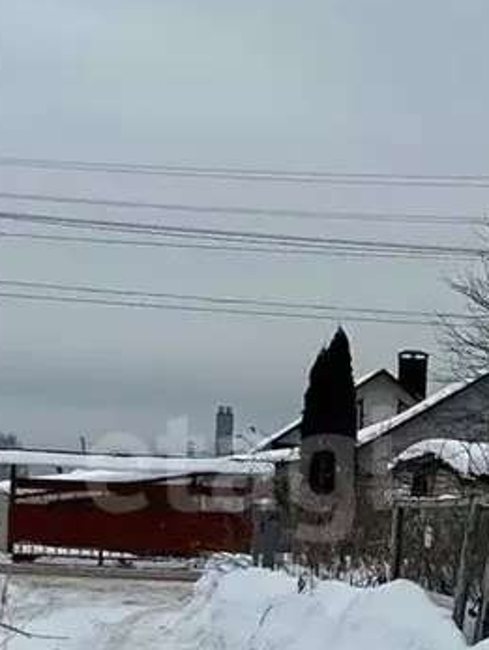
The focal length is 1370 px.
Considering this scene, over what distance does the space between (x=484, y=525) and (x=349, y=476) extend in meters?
26.0

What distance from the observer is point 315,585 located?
620 inches

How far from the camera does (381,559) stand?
1795cm

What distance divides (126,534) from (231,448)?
105ft

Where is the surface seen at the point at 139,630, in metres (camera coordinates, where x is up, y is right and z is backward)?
(-4.19, -1.44, -18.54)

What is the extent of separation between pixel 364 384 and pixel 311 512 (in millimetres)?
39253

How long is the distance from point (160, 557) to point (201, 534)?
120 cm

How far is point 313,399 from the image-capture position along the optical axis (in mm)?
52847

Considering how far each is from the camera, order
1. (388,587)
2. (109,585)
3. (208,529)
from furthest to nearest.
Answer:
1. (208,529)
2. (109,585)
3. (388,587)

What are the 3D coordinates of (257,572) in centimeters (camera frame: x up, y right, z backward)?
(-328, 17, -1799)

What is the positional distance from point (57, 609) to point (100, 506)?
43.5 ft

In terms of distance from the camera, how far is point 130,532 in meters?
34.9

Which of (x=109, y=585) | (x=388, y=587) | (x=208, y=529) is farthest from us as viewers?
(x=208, y=529)

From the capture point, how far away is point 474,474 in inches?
1023

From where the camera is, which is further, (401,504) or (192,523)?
(192,523)

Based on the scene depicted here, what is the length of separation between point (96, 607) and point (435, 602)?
34.2 ft

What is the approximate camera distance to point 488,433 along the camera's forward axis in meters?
37.0

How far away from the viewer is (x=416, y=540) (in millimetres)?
15169

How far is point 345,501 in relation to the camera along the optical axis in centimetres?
2404

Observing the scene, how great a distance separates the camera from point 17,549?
34.4 m

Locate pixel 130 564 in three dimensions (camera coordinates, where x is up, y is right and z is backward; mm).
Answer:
(-6010, -2873, -34043)
